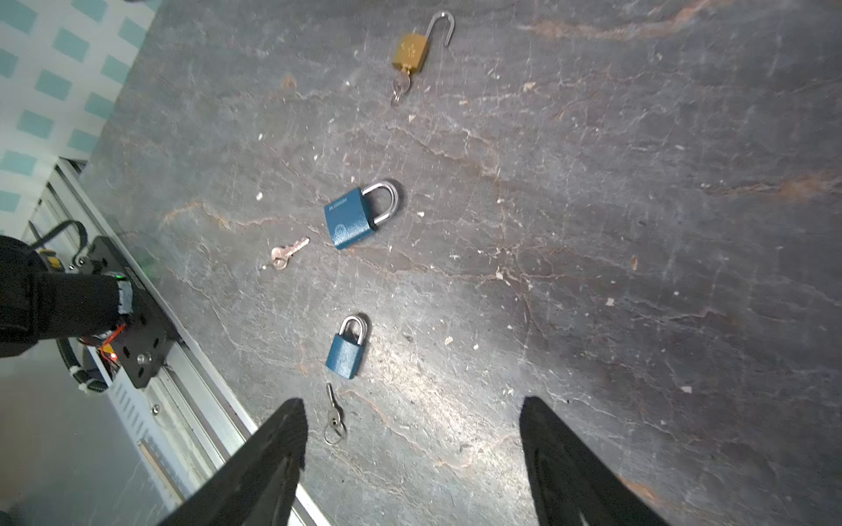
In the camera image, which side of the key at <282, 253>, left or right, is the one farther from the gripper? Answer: left
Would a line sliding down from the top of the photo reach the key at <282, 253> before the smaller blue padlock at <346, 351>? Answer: yes
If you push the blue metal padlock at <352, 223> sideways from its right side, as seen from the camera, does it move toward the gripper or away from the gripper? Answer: away from the gripper
